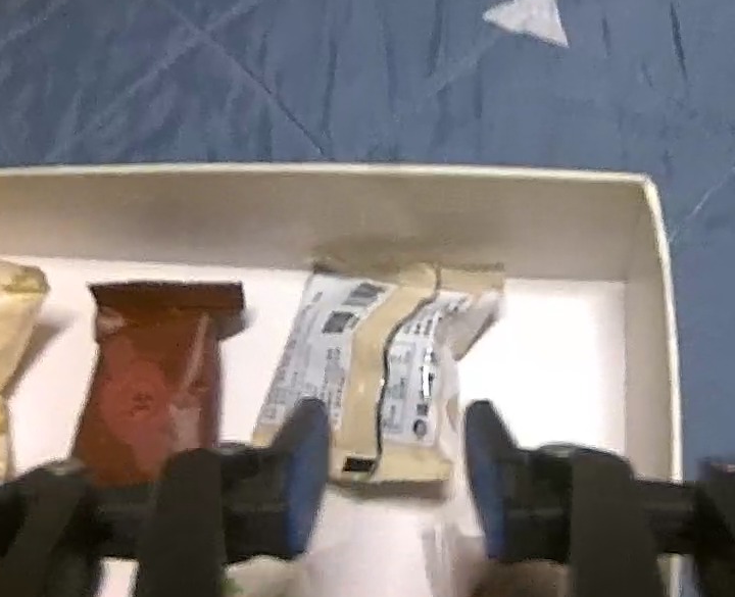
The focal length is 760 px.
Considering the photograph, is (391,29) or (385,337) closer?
(385,337)

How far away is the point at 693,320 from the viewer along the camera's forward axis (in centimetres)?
21.3

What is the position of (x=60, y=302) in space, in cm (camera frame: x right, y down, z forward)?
(-11.2, 0.3, 26.2)

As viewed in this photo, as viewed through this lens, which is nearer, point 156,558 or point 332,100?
point 156,558

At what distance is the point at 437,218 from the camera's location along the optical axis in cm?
21.4

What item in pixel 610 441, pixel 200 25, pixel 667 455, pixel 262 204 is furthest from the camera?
pixel 200 25

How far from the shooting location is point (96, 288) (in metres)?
0.24

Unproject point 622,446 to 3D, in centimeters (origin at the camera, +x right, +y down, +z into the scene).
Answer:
(7.0, 4.2, 20.0)

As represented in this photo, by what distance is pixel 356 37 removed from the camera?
29.1cm

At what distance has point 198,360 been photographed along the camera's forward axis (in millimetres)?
225

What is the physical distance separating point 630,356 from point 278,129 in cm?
15.2

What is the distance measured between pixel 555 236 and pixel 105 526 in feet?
0.51

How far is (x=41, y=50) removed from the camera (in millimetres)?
341

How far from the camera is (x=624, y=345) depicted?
0.700ft

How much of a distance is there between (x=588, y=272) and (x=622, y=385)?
0.04 metres

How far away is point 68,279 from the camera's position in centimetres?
26.6

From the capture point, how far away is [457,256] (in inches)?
8.93

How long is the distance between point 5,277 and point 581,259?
0.19m

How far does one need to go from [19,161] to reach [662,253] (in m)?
0.26

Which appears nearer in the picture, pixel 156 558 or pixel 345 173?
pixel 156 558

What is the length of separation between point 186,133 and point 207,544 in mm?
236

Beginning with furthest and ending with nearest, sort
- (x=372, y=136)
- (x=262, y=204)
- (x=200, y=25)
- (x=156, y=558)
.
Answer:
1. (x=200, y=25)
2. (x=372, y=136)
3. (x=262, y=204)
4. (x=156, y=558)

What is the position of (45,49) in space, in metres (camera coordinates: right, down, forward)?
(-0.162, -0.121, 0.341)
